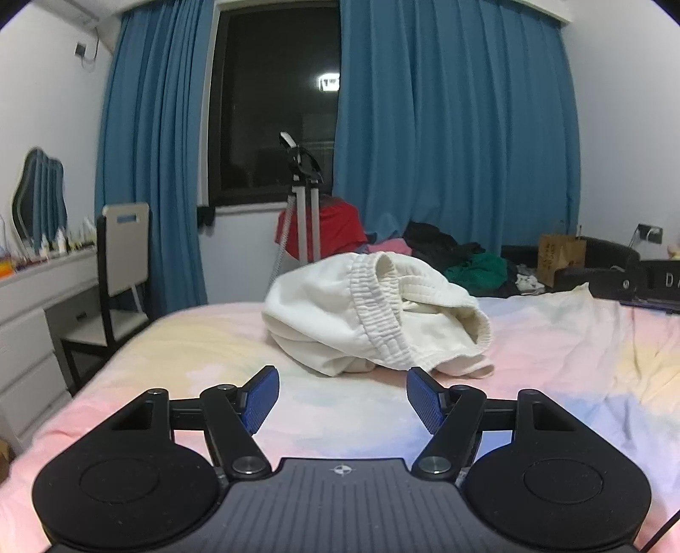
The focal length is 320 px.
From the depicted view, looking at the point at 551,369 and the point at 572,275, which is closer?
the point at 551,369

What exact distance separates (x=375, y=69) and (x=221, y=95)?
0.941 meters

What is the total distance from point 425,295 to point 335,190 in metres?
1.239

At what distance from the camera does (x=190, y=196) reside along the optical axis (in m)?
1.569

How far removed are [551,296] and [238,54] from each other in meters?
2.104

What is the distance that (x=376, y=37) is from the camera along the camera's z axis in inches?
53.85

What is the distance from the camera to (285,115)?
164.3 centimetres

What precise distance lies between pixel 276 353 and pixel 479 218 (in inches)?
63.06

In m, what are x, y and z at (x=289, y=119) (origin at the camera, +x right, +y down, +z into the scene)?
(-0.299, -1.031, 1.648)

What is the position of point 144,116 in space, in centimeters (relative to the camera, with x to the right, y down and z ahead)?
(-115.6, -105.2, 139.1)

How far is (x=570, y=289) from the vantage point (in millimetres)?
1098

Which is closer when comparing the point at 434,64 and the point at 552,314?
the point at 552,314

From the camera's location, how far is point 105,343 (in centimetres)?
106.5

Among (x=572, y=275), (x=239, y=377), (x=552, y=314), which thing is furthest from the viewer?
(x=572, y=275)

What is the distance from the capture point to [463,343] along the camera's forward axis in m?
0.491

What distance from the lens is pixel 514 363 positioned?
48.7 cm

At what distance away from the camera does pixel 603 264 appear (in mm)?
1339

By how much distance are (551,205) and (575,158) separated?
0.419 metres

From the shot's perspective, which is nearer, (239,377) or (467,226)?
(239,377)

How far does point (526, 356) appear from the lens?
0.504 meters

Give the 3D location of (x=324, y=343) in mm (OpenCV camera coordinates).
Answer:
(-24, 69, 458)

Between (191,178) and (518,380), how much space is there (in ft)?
5.744

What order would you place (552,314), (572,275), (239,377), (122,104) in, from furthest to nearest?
(122,104) > (572,275) > (552,314) > (239,377)
